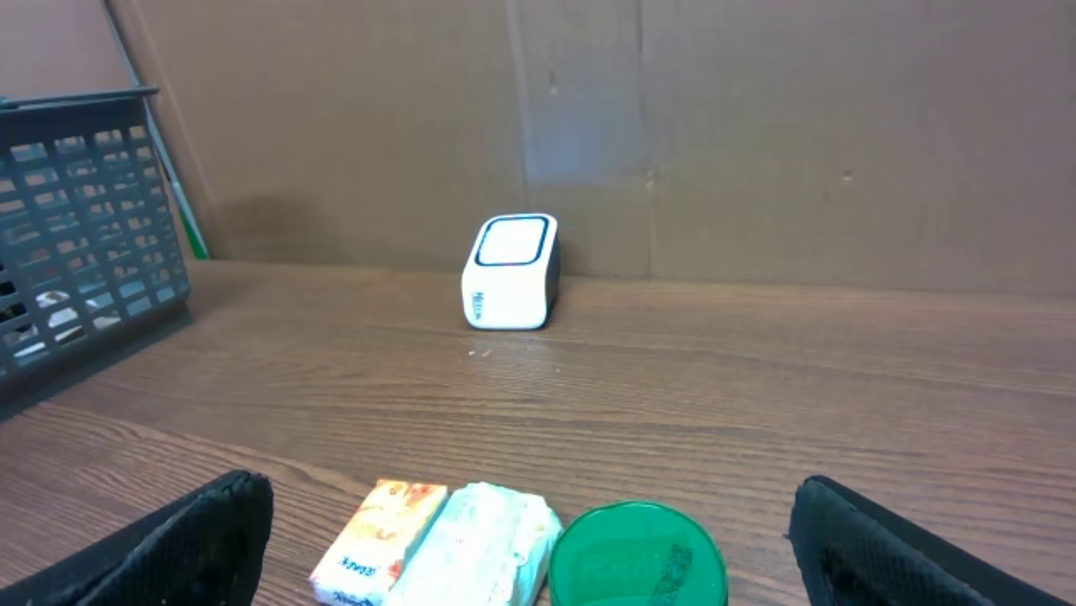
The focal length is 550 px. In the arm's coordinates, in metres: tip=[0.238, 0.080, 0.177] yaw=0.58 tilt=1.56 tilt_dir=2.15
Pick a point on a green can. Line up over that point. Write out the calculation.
Green can: pixel (636, 556)
Spot straight below the gripper: below the image
Gap right in the image ≈ 0.027 m
Gap up in the image ≈ 0.074 m
Image right, in the arm's axes = (cos(yaw), sin(yaw)) = (cos(0.58), sin(0.58)) = (0.836, 0.548)
Image up, in the arm's axes = (-sin(yaw), cos(yaw)) = (-0.548, 0.836)
Move = gap right × image right + gap up × image up = 0.027 × (0.836, 0.548) + 0.074 × (-0.548, 0.836) = (-0.018, 0.077) m
New position = tip + move = (0.238, 0.080) + (-0.018, 0.077) = (0.220, 0.157) m
Length of the move = √((-0.018)² + 0.077²) = 0.079 m
Already lined up (within 0.02 m)? 0.079 ≥ 0.02, so no
